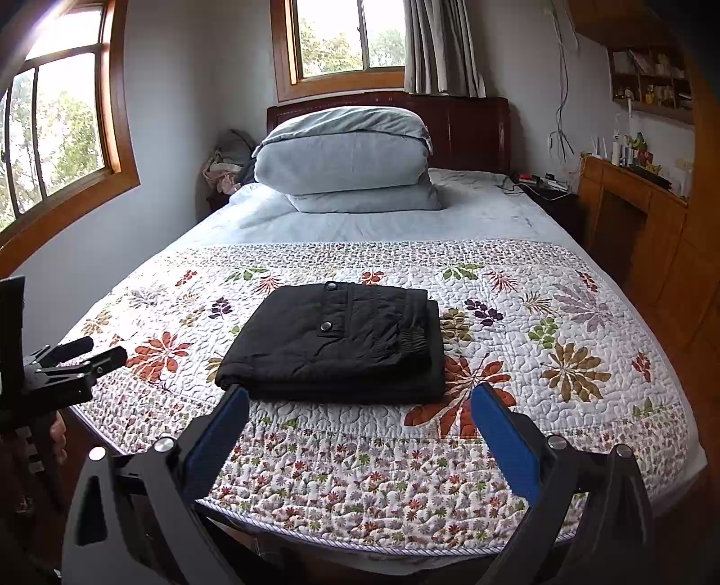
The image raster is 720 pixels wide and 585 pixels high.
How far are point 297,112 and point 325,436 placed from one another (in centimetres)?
229.2

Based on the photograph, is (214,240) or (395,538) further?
(214,240)

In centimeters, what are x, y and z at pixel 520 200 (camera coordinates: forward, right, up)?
(117.7, 82.6, 54.9)

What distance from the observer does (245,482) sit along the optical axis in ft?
1.020

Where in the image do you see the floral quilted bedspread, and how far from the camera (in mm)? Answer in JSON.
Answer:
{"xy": [563, 315], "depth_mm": 492}

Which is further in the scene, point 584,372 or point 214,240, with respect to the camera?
point 214,240

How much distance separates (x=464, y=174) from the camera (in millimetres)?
1614

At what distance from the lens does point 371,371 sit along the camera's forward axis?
371mm

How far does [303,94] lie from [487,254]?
6.660 ft

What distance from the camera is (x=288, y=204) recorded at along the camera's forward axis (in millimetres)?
1258

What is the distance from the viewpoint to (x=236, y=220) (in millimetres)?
1189

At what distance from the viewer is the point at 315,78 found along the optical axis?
1.654 metres

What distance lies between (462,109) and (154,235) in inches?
94.33

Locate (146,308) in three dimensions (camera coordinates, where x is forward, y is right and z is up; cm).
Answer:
(65.8, -64.7, -0.7)

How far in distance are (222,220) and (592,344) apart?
153.7 cm

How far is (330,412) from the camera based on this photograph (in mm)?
394

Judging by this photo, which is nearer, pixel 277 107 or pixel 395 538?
pixel 395 538

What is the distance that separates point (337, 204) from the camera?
1131mm
